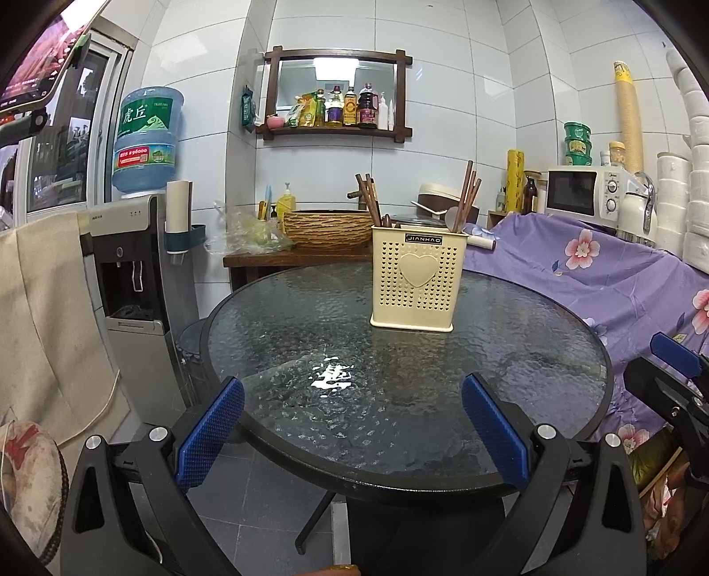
[INFO] the cream perforated utensil holder at (417, 261) distance from lens (cm): 38.1
[INFO] object width the cream perforated utensil holder at (417, 261) (cm): 13.0
[INFO] distance camera to the purple flowered cloth at (572, 265) (cm): 74.0
